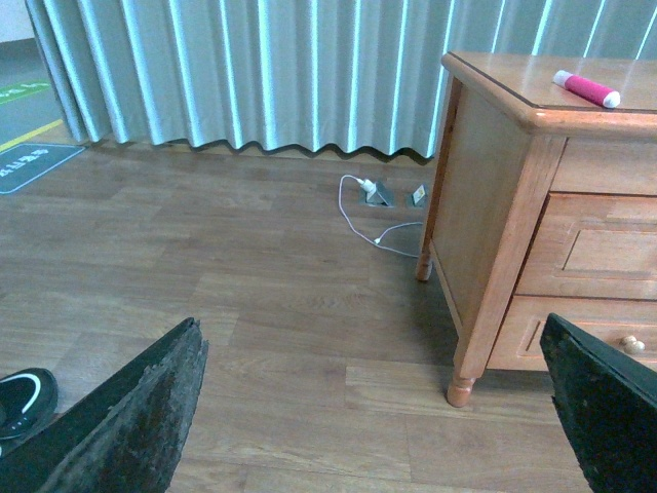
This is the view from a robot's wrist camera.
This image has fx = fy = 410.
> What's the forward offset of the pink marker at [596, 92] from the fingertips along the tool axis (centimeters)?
36.2cm
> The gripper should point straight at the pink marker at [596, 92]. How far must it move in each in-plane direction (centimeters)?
right by 26.6cm, up by 0.1cm
